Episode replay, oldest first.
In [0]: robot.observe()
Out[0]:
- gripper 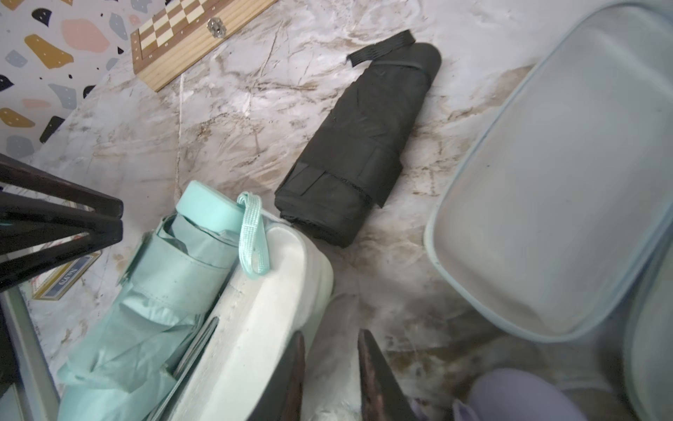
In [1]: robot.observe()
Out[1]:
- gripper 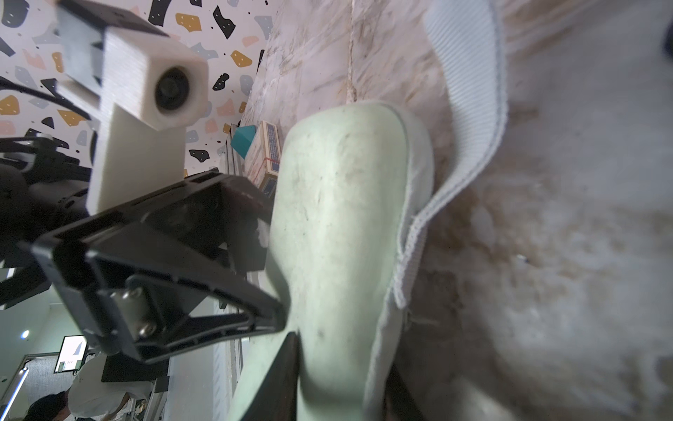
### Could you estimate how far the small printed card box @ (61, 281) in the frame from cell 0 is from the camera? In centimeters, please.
23.0 centimetres

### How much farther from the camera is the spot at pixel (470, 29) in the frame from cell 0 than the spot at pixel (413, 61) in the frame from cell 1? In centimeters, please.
8.4 centimetres

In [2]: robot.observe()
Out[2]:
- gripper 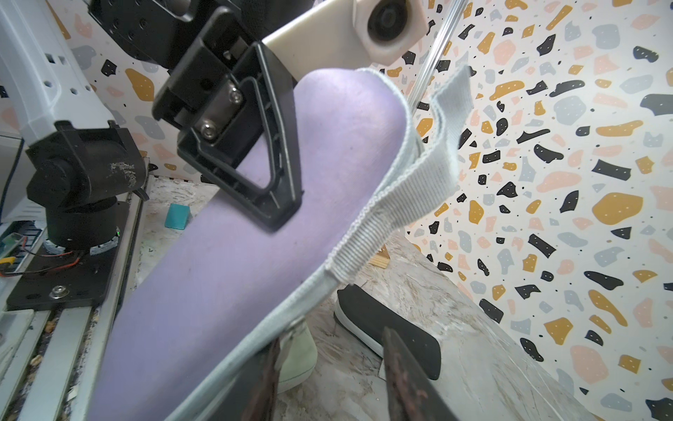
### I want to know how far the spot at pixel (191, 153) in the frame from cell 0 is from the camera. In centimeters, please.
25.8 centimetres

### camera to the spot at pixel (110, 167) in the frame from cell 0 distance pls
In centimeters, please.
29.8 centimetres

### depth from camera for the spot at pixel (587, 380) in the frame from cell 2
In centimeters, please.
47.2 centimetres

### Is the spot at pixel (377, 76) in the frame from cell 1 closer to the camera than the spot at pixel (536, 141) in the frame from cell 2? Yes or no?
yes

